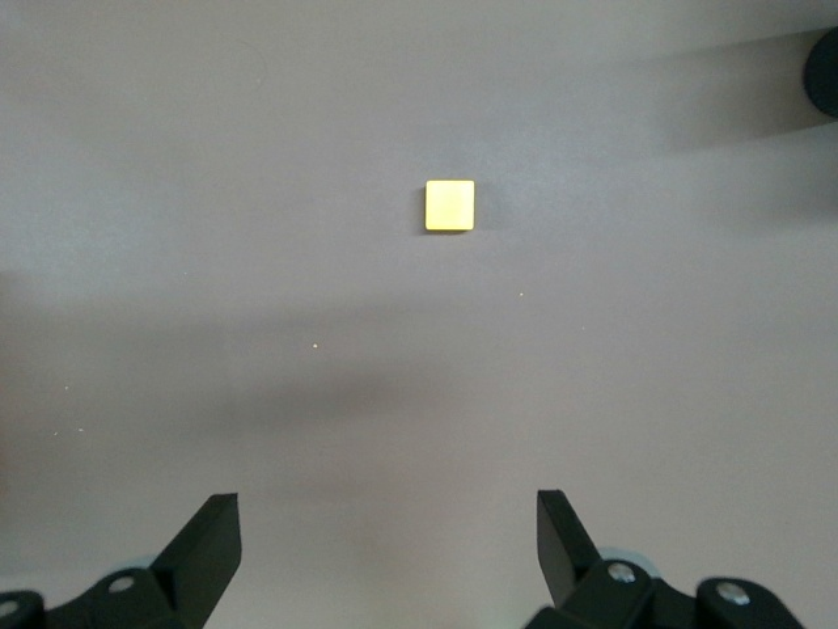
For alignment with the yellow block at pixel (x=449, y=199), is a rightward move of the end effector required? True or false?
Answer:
true
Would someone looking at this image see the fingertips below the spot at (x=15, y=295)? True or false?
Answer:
true
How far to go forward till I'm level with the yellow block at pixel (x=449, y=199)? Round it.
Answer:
38 centimeters
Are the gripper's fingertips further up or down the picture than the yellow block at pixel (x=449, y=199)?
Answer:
down
